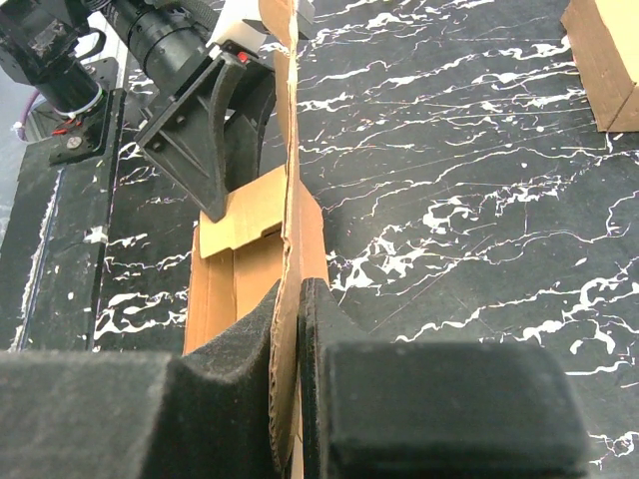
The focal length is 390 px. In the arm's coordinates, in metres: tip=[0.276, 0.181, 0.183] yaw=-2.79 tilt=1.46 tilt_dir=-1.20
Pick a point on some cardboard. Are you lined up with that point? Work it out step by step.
Cardboard: pixel (602, 29)
Where the gripper would land if lowered straight down: (344, 388)
Error right in the image ≈ 0.262 m
Error up in the image ≈ 0.297 m
Image right, in the arm's axes = (cos(yaw), sin(yaw)) = (cos(-2.79), sin(-2.79)) = (-0.939, -0.344)
Image up, in the arm's axes = (-sin(yaw), cos(yaw)) = (0.344, -0.939)
Move = error right × image right + error up × image up = 0.262 × (-0.939, -0.344) + 0.297 × (0.344, -0.939) = (-0.144, -0.369) m
Goal = tip + move = (0.276, 0.181) + (-0.144, -0.369) = (0.132, -0.188) m
Length of the move = √((-0.144)² + (-0.369)²) = 0.396 m
Lined up (within 0.02 m)? 0.396 ≥ 0.02, so no
